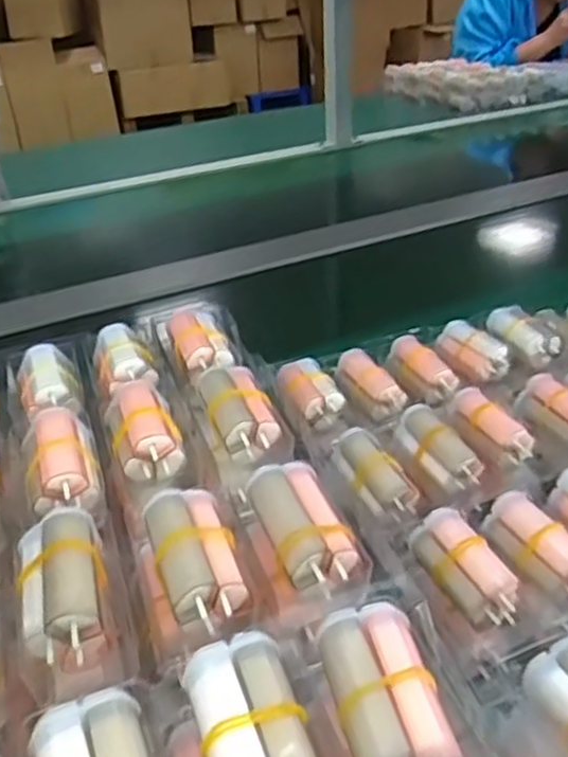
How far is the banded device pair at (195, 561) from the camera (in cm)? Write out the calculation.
Edge pixels: (175, 489), (217, 635)
Actual size ≈ 6.8 cm
Size in pixels = sqrt((217 - 175)^2 + (635 - 489)^2) = 152 px
Focal length ≈ 710 px
Distance from the camera = focal length * actual size / size in pixels = 710 * 6.8 / 152 = 31.8 cm
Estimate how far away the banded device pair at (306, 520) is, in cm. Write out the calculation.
Edge pixels: (259, 467), (329, 597)
Actual size ≈ 6.9 cm
Size in pixels = sqrt((329 - 259)^2 + (597 - 467)^2) = 148 px
Distance from the camera = focal length * actual size / size in pixels = 710 * 6.9 / 148 = 33.1 cm
